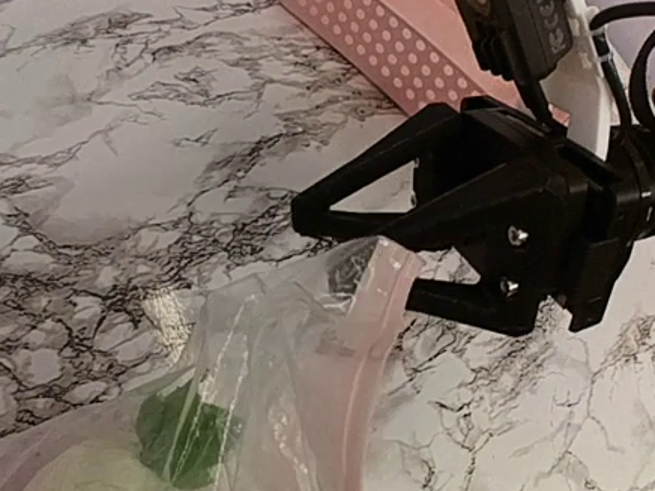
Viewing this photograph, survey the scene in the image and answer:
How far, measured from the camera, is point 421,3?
0.52 meters

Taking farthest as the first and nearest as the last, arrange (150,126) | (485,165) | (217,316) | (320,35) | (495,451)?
(320,35), (150,126), (495,451), (217,316), (485,165)

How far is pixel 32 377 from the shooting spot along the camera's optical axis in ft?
0.84

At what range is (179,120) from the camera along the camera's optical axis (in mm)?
361

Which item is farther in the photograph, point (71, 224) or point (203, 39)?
point (203, 39)

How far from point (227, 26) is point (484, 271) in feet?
1.15

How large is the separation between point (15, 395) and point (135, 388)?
0.244ft

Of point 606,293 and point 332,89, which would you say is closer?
point 606,293

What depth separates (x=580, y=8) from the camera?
0.14 meters

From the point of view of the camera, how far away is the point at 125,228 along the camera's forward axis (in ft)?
1.03

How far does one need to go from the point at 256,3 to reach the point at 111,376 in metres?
0.35

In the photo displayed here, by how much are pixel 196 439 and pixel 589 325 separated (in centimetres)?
19.3

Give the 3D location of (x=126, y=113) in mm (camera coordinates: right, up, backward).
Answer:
(-149, 100, -351)

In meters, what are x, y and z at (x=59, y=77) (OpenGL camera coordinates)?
(-0.210, 0.135, -0.347)

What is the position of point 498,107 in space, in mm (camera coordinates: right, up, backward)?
(74, 62, -209)

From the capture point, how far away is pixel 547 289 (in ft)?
0.56

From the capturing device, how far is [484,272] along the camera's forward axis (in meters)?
0.18

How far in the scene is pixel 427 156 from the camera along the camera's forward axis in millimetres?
206

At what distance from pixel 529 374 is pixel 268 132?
0.27 m

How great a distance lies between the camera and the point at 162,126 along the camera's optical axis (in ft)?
1.16

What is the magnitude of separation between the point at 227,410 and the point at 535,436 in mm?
231

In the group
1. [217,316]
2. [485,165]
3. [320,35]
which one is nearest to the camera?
[485,165]

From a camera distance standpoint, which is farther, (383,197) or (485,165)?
(383,197)
